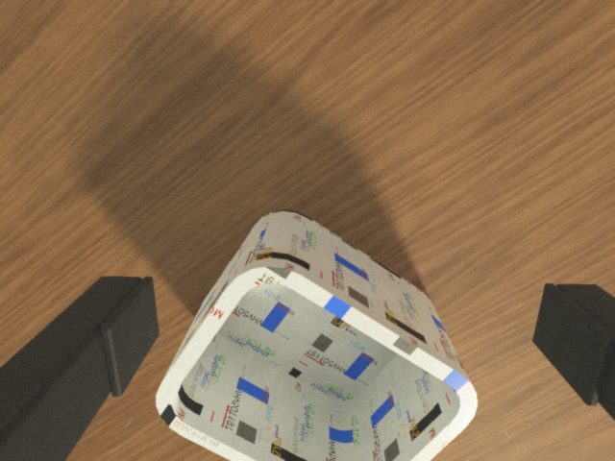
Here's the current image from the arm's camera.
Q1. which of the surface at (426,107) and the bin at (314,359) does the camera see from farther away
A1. bin at (314,359)

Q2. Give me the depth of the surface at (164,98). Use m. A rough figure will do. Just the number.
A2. 0.19

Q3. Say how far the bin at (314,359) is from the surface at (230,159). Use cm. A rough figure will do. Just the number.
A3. 12

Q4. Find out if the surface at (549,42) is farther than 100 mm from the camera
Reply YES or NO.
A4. YES.

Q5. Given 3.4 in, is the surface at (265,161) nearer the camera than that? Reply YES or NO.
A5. NO.

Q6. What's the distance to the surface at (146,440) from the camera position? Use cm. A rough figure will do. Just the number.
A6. 26

